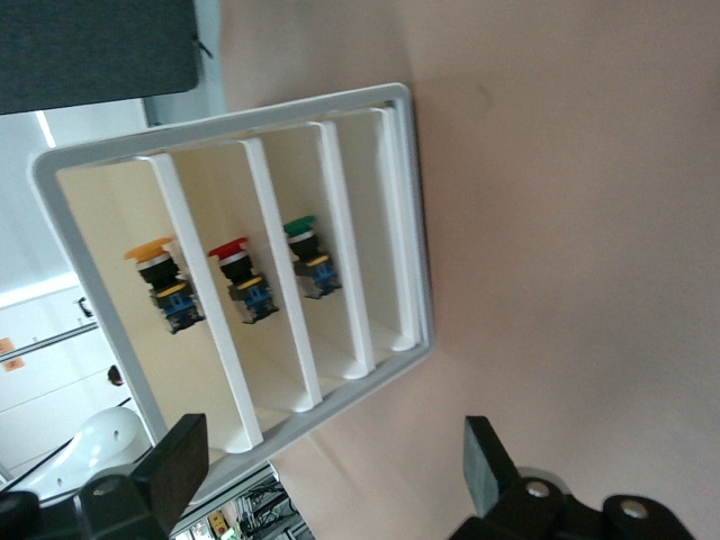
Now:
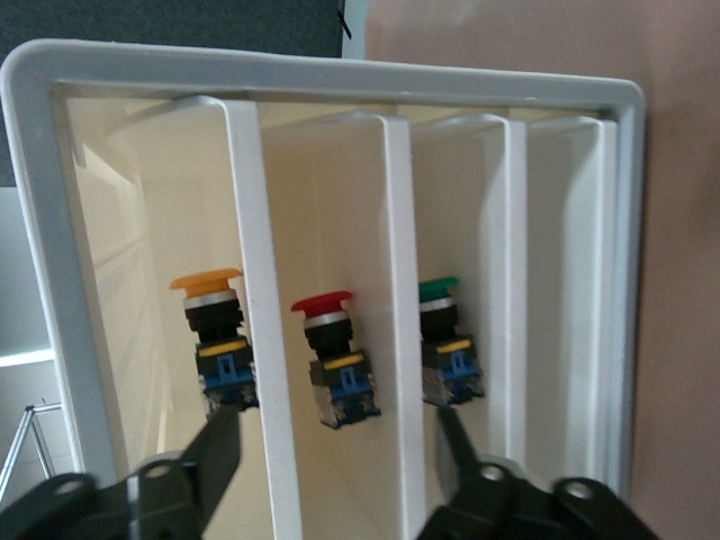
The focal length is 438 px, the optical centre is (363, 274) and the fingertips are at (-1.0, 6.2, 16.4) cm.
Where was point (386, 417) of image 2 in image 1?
[282, 311]
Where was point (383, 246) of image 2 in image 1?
[259, 212]
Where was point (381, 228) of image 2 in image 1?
[257, 201]
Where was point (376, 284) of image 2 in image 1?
[260, 230]
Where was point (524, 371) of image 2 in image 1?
[358, 269]
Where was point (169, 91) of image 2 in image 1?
[118, 159]
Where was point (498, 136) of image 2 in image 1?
[319, 132]
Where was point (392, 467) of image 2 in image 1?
[289, 338]
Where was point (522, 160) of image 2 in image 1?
[336, 147]
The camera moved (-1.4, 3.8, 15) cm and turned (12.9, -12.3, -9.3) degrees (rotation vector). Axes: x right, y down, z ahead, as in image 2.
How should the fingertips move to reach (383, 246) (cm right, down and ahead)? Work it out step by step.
In image 1: (259, 212)
Lens distortion: small
With the camera's turn undone = (259, 212) rotated by (-12.9, 12.3, 9.3) degrees = (358, 303)
Shift in y = 303 − 246 = 57 px
Pixels from centre = 303 − 274 = 29 px
Depth = (focal length × move down − pixels from centre × move ahead) ÷ shift = (438 × 3.8 − 29 × 15) ÷ 57 = (1664.4 − 435) ÷ 57 = 1229.4 ÷ 57 = 21.6 cm
Right of the camera = (x − centre x) × depth ÷ focal length = (383 − 363) × 21.6 ÷ 438 = 1.0 cm
Down from the camera = (y − centre y) × depth ÷ focal length = (246 − 274) × 21.6 ÷ 438 = -1.4 cm
Offset = (right, down, depth) − fingertips = (1.0, -1.4, 21.6) − (-1.0, 6.2, 16.4) = (2.0, -7.6, 5.2) cm
Between the fingers? no
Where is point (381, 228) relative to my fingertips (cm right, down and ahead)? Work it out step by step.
In image 1: (257, 201)
Lens distortion: small
With the camera's turn undone = (257, 201) rotated by (-12.9, 12.3, 9.3) degrees = (359, 293)
Shift in y = 293 − 228 = 65 px
Pixels from centre = 293 − 274 = 19 px
Depth = (focal length × move down − pixels from centre × move ahead) ÷ shift = (438 × 3.8 − 19 × 15) ÷ 65 = (1664.4 − 285) ÷ 65 = 1379.4 ÷ 65 = 21.2 cm
Right of the camera = (x − centre x) × depth ÷ focal length = (381 − 363) × 21.2 ÷ 438 = 0.9 cm
Down from the camera = (y − centre y) × depth ÷ focal length = (228 − 274) × 21.2 ÷ 438 = -2.2 cm
Offset = (right, down, depth) − fingertips = (0.9, -2.2, 21.2) − (-1.0, 6.2, 16.4) = (1.9, -8.4, 4.8) cm
Between the fingers? no
